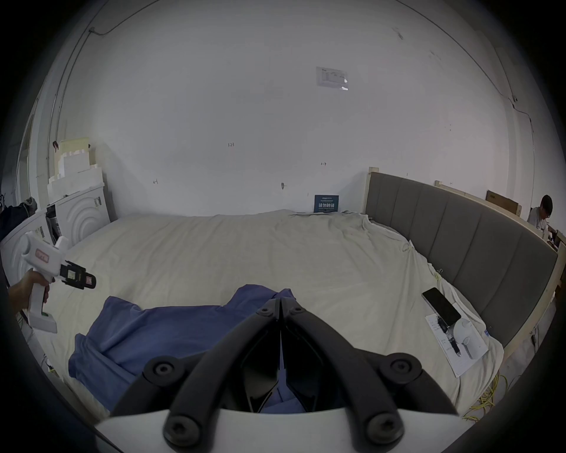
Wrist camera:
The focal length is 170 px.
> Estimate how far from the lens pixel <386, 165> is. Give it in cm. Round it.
105 centimeters
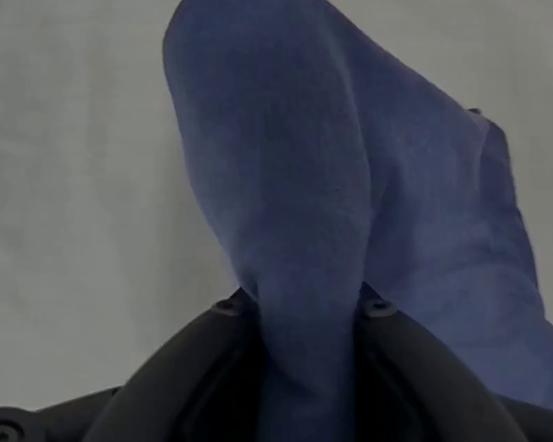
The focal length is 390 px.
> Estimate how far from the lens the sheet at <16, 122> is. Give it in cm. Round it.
25 centimeters
